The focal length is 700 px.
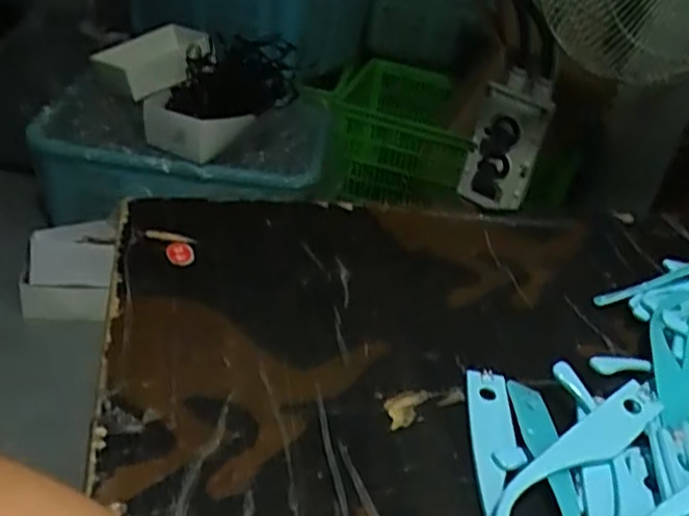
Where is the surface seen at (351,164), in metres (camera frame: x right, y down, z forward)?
(0.018, -0.230, 1.722)

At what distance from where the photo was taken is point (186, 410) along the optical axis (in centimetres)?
31.7

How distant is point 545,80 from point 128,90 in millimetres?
982

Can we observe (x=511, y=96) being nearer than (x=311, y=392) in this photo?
No

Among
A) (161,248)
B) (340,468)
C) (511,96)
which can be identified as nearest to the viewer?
(340,468)

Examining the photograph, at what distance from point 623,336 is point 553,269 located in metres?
0.066

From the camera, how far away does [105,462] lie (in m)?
0.288

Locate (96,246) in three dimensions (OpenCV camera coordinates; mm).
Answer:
(-514, -23, 1448)

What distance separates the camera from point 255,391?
0.329m

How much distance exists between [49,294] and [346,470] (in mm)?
1322

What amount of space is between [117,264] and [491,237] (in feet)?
0.792

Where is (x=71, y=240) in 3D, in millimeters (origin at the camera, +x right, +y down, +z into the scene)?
(-574, -37, 1469)

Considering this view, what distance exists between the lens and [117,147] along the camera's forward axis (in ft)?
4.809

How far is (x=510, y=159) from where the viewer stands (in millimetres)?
965

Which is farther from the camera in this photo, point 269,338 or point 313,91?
point 313,91

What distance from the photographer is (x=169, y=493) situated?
0.282 meters

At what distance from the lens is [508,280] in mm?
444

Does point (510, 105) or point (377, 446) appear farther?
point (510, 105)

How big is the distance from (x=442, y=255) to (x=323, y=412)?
16.7 cm

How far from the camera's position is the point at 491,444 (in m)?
0.323

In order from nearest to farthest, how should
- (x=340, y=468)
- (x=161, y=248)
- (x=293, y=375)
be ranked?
(x=340, y=468) < (x=293, y=375) < (x=161, y=248)

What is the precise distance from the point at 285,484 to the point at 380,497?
0.041 m

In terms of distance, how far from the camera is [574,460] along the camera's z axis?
1.009 feet
